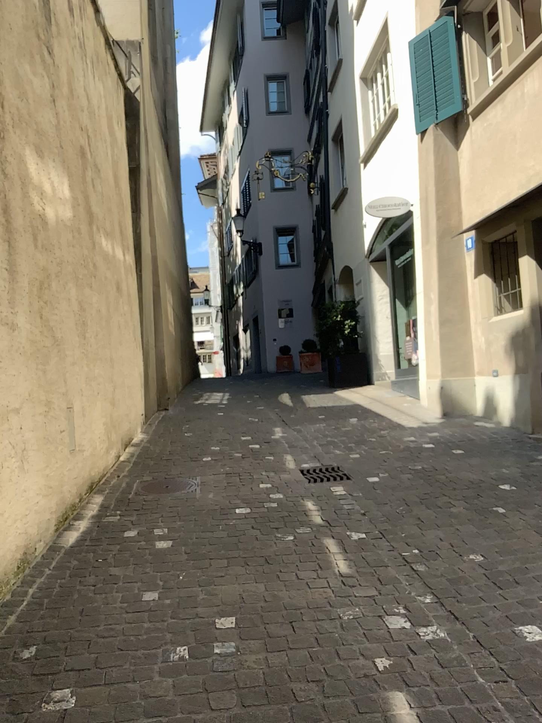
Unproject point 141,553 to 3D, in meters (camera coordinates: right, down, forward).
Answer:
(-0.73, 1.09, 3.40)

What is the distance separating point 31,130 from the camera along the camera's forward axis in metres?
3.95

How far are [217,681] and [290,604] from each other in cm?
64

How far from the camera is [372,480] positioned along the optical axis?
15.7 ft

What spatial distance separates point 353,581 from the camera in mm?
3025

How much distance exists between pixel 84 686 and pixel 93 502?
2176 mm

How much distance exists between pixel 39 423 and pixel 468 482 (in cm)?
305

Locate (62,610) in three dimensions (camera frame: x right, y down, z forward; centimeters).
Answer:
(-95, 114, 276)

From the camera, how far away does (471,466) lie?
4.97 metres

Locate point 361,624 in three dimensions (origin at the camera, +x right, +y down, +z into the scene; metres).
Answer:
(0.38, 1.14, 2.61)

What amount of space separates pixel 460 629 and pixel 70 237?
379cm

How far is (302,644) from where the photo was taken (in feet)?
8.03

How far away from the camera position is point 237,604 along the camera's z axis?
2783 mm

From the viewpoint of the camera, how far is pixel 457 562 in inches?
127

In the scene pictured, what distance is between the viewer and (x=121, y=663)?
2328 mm

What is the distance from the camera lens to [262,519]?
13.0ft

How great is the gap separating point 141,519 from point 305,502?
115 centimetres
